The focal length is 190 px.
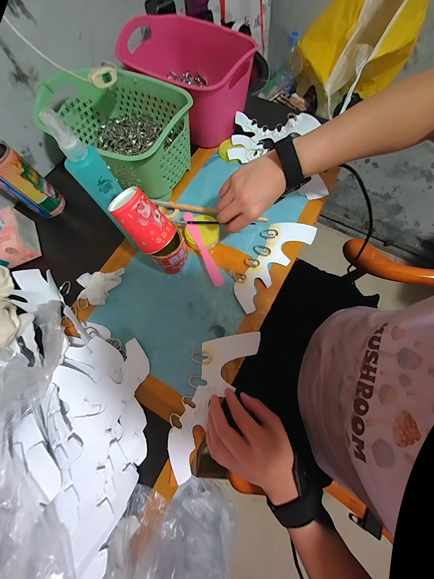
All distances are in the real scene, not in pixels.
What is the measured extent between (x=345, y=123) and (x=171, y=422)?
481mm

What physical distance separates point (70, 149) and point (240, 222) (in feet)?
0.734

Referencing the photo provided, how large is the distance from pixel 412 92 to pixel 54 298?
58.3cm

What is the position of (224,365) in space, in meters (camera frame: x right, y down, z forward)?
(0.012, 0.125, 0.316)

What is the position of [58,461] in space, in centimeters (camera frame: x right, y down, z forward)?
(-19.9, 21.6, 24.0)

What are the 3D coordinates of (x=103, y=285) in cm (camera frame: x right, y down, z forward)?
(-20.8, -0.7, 34.9)

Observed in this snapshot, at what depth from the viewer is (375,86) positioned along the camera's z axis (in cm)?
73.0

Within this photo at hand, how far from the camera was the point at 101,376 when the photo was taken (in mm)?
298

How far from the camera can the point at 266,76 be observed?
603 millimetres

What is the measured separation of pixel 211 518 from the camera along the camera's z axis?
0.739 m

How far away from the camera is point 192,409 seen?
0.296 m

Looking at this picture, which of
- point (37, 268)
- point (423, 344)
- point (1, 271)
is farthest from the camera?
point (37, 268)

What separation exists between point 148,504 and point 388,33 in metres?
1.127

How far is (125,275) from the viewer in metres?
0.366

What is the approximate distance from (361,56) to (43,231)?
94.9cm

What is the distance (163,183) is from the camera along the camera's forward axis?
1.235 feet

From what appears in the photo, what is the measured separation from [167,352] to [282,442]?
208mm

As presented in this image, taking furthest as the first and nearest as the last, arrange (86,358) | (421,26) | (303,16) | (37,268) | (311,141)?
1. (303,16)
2. (421,26)
3. (37,268)
4. (86,358)
5. (311,141)

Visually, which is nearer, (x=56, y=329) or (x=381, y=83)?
(x=56, y=329)

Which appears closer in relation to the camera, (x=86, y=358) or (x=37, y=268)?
(x=86, y=358)

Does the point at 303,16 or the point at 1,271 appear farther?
the point at 303,16

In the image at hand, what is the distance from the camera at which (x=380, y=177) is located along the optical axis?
99.2 centimetres

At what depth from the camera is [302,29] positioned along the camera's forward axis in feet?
2.316
